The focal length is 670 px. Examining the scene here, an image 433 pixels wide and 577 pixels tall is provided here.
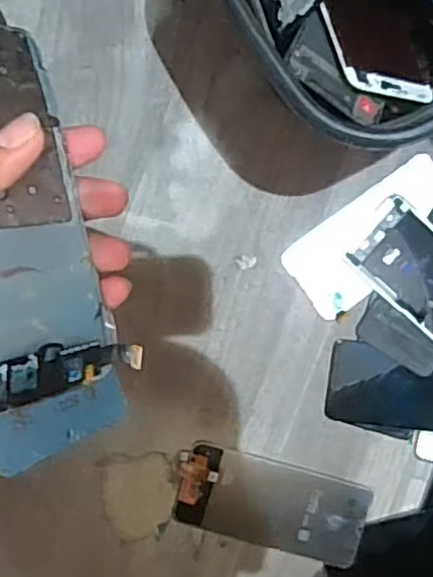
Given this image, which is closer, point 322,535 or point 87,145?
point 87,145

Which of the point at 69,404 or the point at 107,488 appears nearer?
the point at 69,404

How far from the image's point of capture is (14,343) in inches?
10.51

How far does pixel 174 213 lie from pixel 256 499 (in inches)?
9.77

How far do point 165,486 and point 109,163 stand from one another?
10.68 inches

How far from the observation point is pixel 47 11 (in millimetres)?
568

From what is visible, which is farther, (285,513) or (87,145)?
(285,513)

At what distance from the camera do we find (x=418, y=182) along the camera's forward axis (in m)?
0.555

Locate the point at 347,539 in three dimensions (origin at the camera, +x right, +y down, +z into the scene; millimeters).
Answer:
(112, 211, 546)

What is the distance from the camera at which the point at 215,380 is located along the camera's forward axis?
562mm

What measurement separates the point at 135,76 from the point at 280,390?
0.943 feet

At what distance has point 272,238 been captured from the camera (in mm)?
563

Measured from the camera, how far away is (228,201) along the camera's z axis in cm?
56.5

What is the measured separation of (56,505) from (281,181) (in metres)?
0.325

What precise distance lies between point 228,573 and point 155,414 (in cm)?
14.7

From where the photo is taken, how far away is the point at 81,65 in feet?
1.869

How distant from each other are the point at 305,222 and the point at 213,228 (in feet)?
0.254

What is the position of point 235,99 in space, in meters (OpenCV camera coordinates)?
(0.018, -0.160, 0.569)

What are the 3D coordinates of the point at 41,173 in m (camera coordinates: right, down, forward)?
(-0.071, -0.048, 0.292)

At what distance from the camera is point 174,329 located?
1.848ft

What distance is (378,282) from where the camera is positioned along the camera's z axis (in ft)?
1.814
